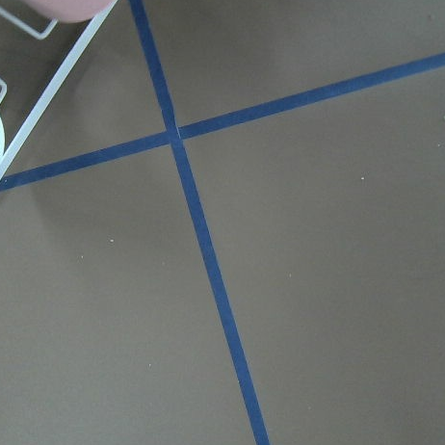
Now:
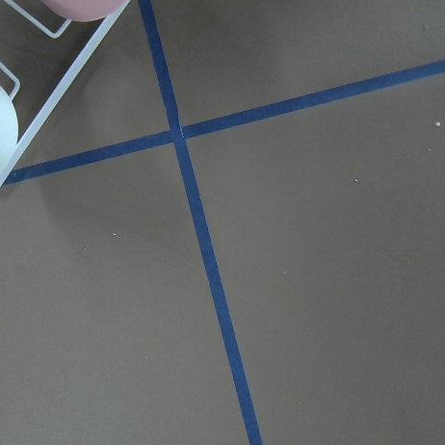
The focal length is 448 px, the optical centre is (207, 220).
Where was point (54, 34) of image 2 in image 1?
[40, 35]
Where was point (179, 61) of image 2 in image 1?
[174, 58]
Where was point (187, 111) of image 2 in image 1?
[183, 110]
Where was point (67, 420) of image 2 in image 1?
[70, 432]
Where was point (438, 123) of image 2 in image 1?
out of view
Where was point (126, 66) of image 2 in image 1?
[118, 65]
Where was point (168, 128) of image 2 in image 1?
[164, 129]
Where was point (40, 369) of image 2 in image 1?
[40, 381]
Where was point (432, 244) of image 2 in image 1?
[442, 242]
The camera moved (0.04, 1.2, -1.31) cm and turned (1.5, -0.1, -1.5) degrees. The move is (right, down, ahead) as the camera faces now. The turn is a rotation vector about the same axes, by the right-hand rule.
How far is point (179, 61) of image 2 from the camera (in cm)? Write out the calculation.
Match in image 1: (174, 58)
Lens distortion: small
Without the rotation = (174, 58) rotated by (-1.5, 0.1, 1.5) degrees = (179, 70)
Shift in y = 70 - 61 = 9 px, too small to triangulate
Depth by eye ≈ 35.2 cm
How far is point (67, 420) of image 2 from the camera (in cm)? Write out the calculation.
Match in image 1: (70, 432)
Lens distortion: small
Without the rotation = (70, 432) rotated by (-1.5, 0.1, 1.5) degrees = (63, 443)
Shift in y = 443 - 420 = 23 px
Pixels from centre = 443 - 220 = 223 px
Depth = (focal length * move down - pixels from centre * move ahead) / shift = (448 * 1.2 - 223 * (-1.31)) / 23 = (537.6 - (-292.13)) / 23 = 829.73 / 23 = 36.1 cm
